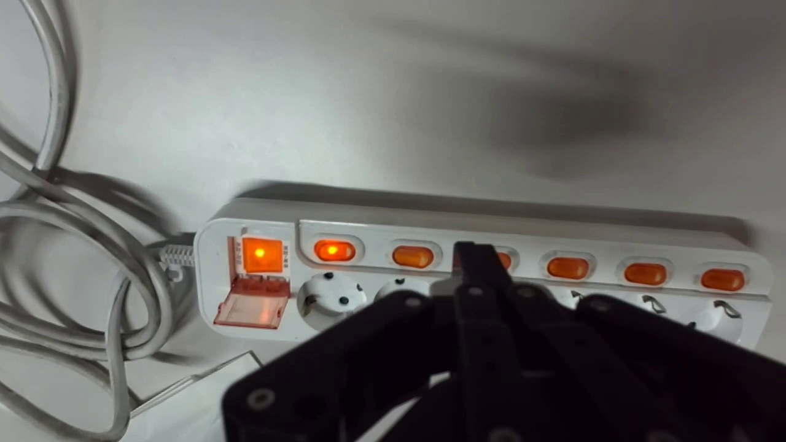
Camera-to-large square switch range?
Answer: 24.6 centimetres.
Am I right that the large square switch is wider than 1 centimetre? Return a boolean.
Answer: True
